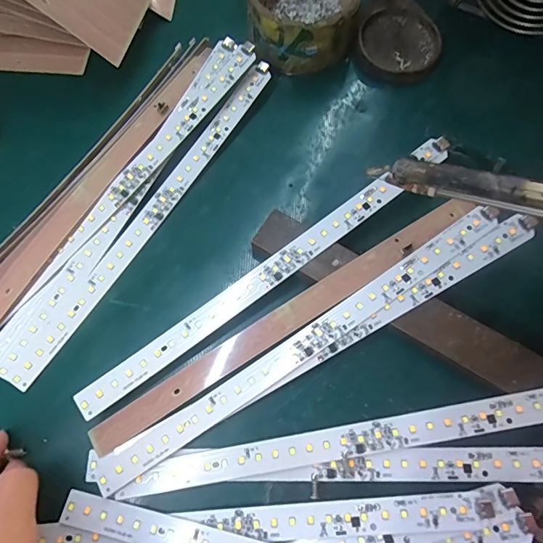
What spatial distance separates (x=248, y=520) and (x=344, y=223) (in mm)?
186

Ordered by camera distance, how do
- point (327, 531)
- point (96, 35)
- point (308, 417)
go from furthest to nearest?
1. point (96, 35)
2. point (308, 417)
3. point (327, 531)

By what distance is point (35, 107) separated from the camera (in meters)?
0.327

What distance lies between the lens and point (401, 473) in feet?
0.758

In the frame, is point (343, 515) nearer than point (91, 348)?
Yes

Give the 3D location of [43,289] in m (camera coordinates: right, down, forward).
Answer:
(-0.153, 0.012, 0.273)

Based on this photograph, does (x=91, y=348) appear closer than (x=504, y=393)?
No

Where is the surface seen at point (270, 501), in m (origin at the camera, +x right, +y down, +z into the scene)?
(-0.001, 0.131, 0.233)

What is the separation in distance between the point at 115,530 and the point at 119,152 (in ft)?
0.791

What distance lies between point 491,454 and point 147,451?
196mm

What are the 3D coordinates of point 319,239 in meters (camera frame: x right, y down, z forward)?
(0.031, -0.021, 0.269)

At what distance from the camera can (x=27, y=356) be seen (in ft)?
0.853

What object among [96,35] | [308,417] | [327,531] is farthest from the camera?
[96,35]

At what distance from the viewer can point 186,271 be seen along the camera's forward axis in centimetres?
28.2

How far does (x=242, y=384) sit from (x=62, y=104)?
0.267m

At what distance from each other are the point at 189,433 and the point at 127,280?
0.110m

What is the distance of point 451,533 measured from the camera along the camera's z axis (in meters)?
0.213

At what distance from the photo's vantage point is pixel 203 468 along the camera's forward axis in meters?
0.236

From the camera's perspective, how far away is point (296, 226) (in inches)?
10.85

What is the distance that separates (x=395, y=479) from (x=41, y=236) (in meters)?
0.273

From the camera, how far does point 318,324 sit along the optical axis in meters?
0.253

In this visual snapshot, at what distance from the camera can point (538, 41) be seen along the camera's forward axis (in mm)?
329
